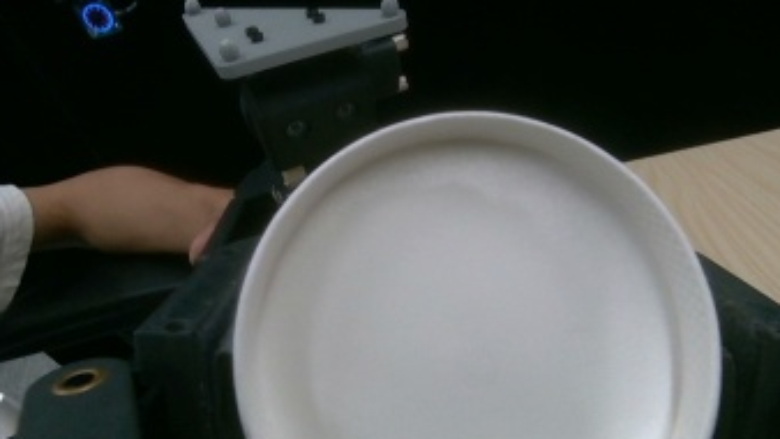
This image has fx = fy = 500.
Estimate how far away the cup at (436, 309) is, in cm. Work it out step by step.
Real size ≈ 6.4 cm
Opposite edges: (238, 309), (714, 309)
Size in the image = 714 − 238 = 476 px
Distance from the camera = focal length × real size / size in the image = 500 × 6.4 / 476 = 6.7 cm
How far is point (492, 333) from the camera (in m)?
0.073
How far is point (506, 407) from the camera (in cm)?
7.1
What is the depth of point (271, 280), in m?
0.068
